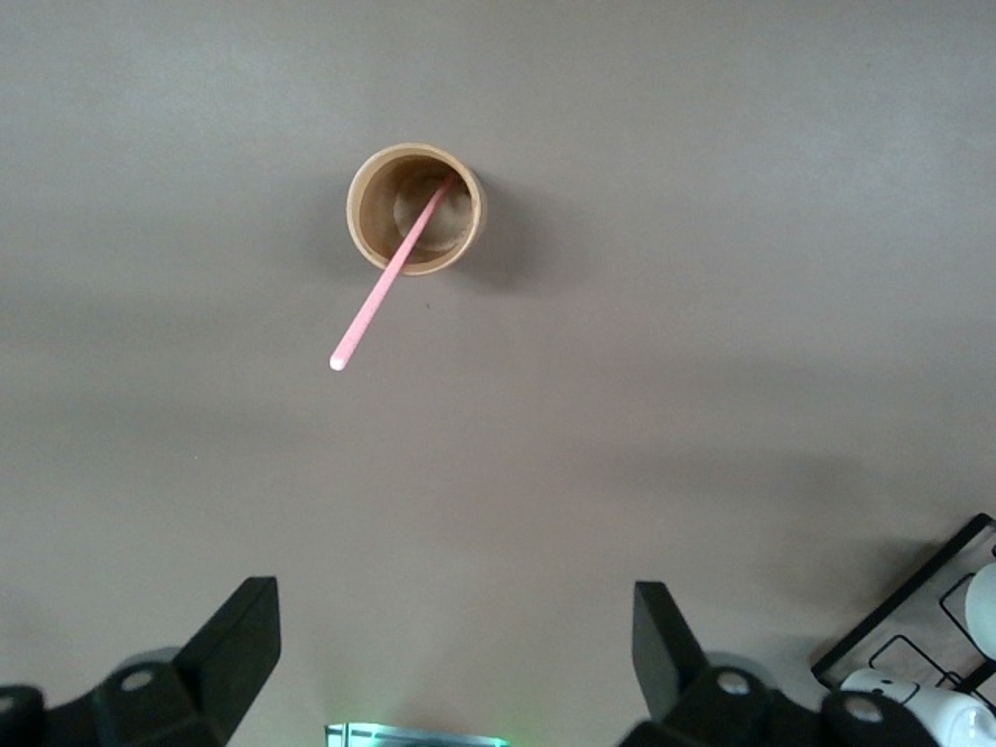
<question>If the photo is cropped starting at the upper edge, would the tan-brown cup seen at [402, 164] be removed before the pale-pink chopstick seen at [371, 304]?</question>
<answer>Yes</answer>
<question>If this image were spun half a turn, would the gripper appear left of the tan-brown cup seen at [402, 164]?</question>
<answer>Yes</answer>
